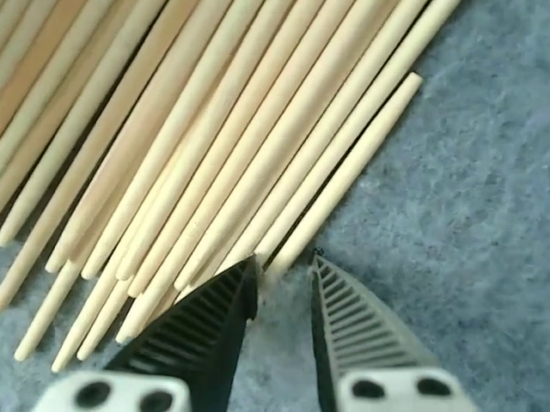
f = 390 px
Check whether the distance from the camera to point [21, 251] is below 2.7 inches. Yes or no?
No

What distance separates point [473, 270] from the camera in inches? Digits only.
4.7

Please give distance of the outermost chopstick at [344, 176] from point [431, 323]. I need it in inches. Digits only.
2.2

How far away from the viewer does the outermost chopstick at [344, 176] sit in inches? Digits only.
4.5

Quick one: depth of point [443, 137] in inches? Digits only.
4.3

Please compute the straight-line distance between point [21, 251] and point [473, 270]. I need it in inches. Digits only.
6.0

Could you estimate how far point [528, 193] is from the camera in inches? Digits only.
4.4

